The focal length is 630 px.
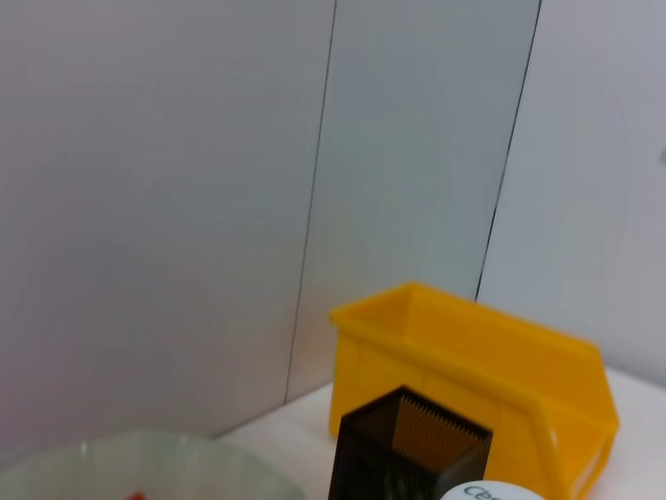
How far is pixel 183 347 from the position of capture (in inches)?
19.35

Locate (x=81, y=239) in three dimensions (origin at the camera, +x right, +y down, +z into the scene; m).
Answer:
(-0.152, -0.008, 0.397)

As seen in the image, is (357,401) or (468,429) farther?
(357,401)

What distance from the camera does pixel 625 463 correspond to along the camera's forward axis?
0.597m

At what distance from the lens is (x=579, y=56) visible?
79.2 cm

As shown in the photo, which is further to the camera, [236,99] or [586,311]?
[586,311]

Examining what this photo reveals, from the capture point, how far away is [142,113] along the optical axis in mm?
405

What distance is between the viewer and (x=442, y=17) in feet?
2.106

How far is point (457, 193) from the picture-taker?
2.556 feet

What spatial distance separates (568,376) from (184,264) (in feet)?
1.113

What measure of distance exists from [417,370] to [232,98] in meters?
0.248

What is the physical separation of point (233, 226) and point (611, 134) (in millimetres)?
529

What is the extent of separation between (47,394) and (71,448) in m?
0.042

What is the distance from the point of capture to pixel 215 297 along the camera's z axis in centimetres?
50.4

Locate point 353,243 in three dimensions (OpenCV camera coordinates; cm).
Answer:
(2.7, -0.9, 63.2)

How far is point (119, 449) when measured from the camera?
1.425ft

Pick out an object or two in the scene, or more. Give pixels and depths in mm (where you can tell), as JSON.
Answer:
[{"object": "holder", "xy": [411, 446], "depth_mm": 442}, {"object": "can", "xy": [493, 493]}]
